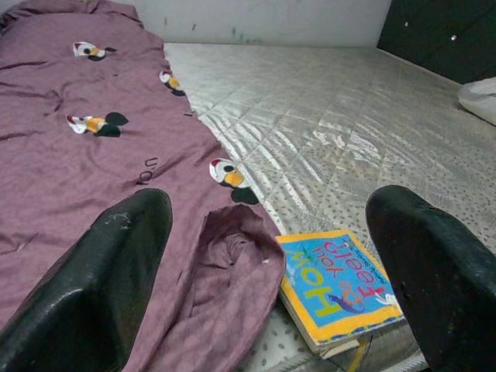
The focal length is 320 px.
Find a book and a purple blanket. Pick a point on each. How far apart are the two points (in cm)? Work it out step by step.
Book: pixel (338, 297), depth ≈ 40.5 cm
Purple blanket: pixel (95, 131), depth ≈ 66.5 cm
Offset in the image plane ≈ 50.8 cm
Depth offset = 66.5 - 40.5 = 26.0 cm
Straight-line distance = √(offset in the image plane² + depth offset²) = √(50.8² + 26.0²) = 57.1 cm
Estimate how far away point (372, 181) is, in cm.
67.6
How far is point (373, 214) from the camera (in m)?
0.098
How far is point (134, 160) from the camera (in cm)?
59.1
